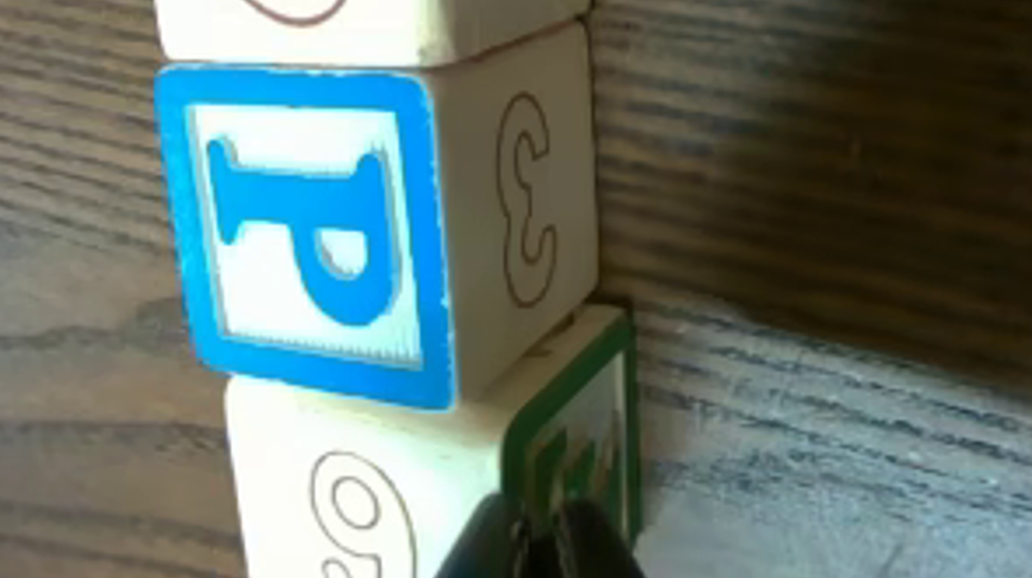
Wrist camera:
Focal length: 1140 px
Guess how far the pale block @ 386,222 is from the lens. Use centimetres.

Roughly 9.6 centimeters from the viewpoint.

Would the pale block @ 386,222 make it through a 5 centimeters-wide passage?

yes

